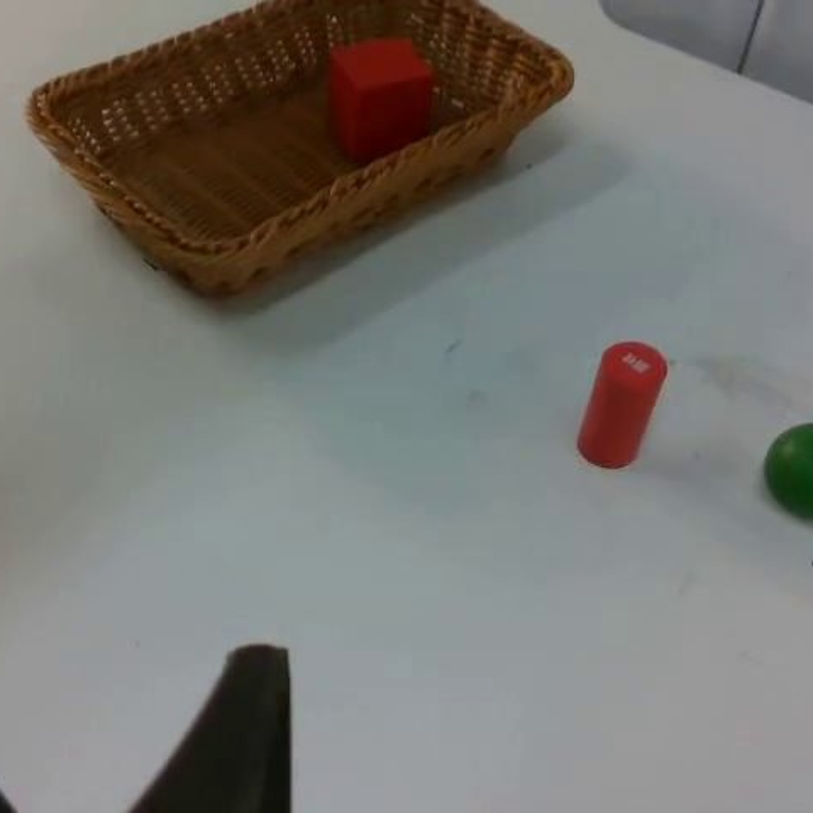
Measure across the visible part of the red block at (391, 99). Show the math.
Physical size ≈ 6.1 cm
Endpoints: (331, 104), (431, 96)
Size in pixels = √((431 − 331)² + (104 − 96)²) = 100 px
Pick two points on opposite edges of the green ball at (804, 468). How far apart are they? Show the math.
Physical size ≈ 4.2 cm
Endpoints: (804, 424), (804, 517)
Size in pixels = 517 − 424 = 93 px
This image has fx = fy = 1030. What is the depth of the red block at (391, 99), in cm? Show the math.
Distance = focal length × physical size ÷ size in pixels = 1030 × 6.1 ÷ 100 = 62.8 cm
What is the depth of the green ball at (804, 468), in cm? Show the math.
Distance = focal length × physical size ÷ size in pixels = 1030 × 4.2 ÷ 93 = 46.5 cm
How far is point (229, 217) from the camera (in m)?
0.609
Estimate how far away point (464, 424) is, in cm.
51.9
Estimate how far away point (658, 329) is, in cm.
56.5
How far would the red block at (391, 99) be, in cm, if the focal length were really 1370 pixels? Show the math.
Distance = focal length × physical size ÷ size in pixels = 1370 × 6.1 ÷ 100 = 83.6 cm
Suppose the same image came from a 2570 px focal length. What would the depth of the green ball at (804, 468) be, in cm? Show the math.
Distance = focal length × physical size ÷ size in pixels = 2570 × 4.2 ÷ 93 = 116.1 cm
